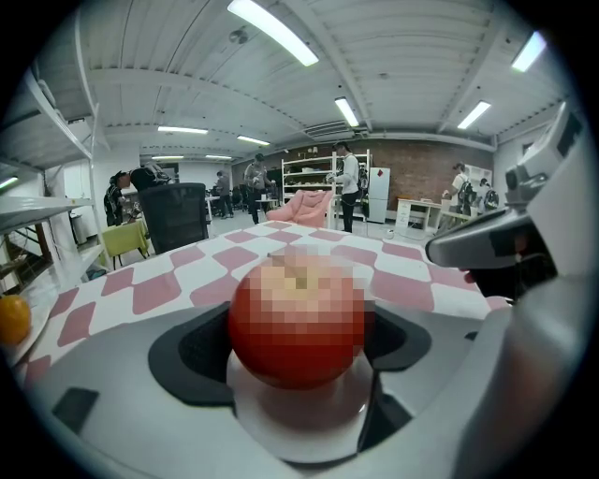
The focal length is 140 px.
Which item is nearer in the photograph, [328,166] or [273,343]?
[273,343]

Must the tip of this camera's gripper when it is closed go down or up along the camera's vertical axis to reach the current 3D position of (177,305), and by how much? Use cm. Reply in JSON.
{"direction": "down", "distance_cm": 3.1}

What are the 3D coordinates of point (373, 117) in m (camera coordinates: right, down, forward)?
(1.961, -3.144, 2.795)

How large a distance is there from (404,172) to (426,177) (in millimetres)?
692

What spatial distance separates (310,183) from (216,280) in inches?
194.67

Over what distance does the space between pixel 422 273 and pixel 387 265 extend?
0.204 feet

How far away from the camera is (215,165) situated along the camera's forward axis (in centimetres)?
503.5

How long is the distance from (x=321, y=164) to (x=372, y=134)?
6.145 feet

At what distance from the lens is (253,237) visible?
361 mm

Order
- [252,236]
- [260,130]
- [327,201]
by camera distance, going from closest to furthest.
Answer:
1. [252,236]
2. [327,201]
3. [260,130]

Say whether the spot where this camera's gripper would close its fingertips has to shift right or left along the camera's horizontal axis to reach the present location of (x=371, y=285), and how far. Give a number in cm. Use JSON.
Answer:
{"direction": "right", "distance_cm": 9.0}

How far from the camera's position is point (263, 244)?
0.32 metres

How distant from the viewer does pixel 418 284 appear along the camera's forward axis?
0.16 meters

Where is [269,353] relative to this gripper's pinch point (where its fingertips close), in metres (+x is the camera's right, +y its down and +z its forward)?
(-0.024, 0.008, -0.049)

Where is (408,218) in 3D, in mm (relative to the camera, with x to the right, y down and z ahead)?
(3088, -511, 3398)

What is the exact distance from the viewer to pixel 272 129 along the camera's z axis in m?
3.82

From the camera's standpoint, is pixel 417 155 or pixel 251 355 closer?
pixel 251 355

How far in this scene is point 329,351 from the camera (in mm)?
60

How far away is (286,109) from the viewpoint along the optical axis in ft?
9.07

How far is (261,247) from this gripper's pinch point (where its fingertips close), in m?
0.21

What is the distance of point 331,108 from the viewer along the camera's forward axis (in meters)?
2.68

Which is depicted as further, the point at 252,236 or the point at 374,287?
the point at 252,236

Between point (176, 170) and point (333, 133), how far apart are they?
5605 millimetres

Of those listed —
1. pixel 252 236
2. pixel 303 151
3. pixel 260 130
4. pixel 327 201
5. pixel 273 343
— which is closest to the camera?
pixel 273 343

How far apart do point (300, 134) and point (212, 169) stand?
378.9 cm

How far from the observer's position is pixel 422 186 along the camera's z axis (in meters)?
3.35

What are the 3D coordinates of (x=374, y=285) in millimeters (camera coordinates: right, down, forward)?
(103, 68, 174)
